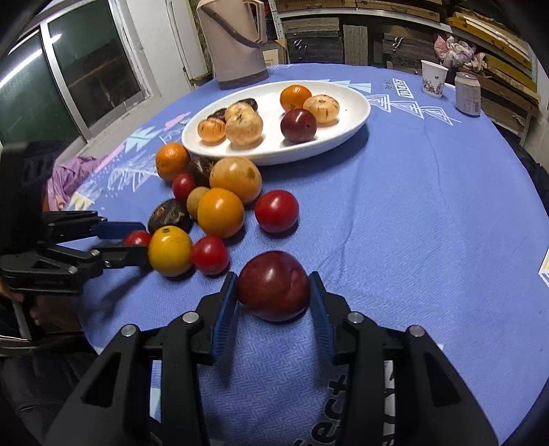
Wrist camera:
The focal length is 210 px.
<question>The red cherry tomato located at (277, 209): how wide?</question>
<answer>Best guess: 32mm.</answer>
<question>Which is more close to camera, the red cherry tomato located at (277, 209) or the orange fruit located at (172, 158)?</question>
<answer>Looks like the red cherry tomato.</answer>
